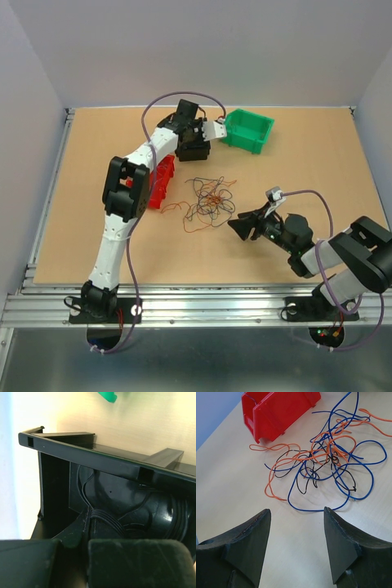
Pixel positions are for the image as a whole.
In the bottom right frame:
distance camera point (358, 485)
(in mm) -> ~209 millimetres
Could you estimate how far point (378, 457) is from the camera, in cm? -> ~21.2 centimetres
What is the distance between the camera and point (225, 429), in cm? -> ~56.0 centimetres
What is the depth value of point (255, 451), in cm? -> ~38.8 centimetres
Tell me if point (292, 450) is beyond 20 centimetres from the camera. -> Yes
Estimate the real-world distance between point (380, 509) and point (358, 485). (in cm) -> ~4.4 centimetres
